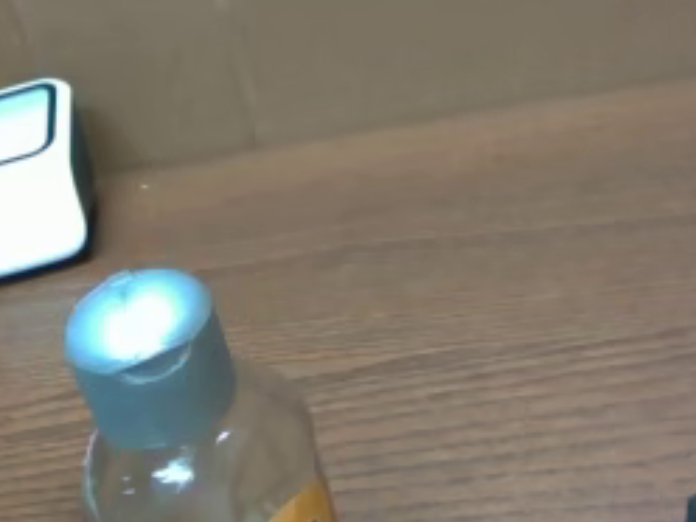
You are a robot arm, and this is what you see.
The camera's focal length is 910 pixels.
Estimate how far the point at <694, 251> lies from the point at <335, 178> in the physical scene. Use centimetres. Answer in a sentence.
That's roughly 22 cm.
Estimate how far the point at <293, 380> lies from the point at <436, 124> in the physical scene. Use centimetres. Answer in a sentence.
That's roughly 26 cm.
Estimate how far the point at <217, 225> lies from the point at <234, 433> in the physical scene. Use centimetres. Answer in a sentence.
That's roughly 38 cm.
